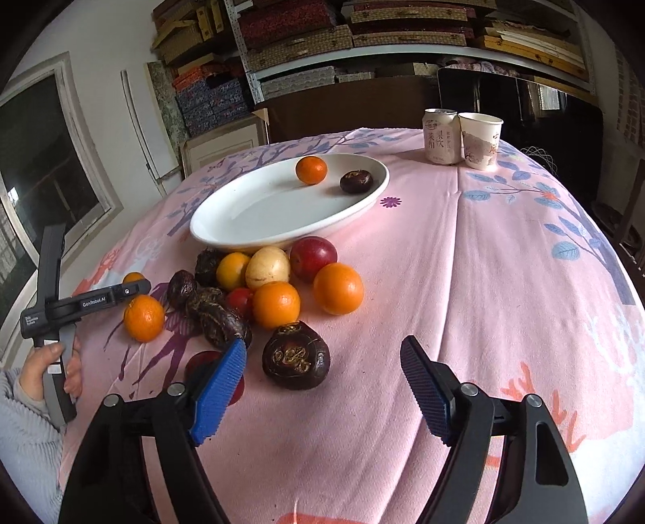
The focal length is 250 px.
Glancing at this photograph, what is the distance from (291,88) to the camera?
3.311 ft

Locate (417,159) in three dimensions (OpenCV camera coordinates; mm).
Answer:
(159, -198, 370)

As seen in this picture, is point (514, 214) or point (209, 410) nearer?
point (209, 410)

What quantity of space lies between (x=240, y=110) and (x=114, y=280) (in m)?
1.30

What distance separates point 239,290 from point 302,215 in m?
0.13

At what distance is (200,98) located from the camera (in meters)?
1.12

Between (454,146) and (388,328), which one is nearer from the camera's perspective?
(388,328)

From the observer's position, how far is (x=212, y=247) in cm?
22.1

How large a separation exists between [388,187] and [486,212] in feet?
0.44

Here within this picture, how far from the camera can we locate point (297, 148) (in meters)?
0.54

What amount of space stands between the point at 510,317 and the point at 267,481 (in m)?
0.19

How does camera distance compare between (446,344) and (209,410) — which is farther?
(446,344)

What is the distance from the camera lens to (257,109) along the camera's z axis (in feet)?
3.54

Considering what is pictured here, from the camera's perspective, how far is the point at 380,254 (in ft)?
0.72

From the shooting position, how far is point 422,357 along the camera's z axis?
90 mm

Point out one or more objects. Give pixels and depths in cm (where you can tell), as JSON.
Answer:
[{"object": "dark water chestnut", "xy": [296, 355]}, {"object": "white oval plate", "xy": [258, 214], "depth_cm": 31.6}, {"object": "drink can", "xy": [442, 137], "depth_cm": 31.1}, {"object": "paper cup", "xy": [482, 139], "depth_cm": 26.8}, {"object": "tangerine", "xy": [311, 169], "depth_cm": 32.6}]

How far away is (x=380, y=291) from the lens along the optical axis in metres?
0.19

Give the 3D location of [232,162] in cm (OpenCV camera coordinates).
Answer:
(-24.6, -30.1, 58.4)
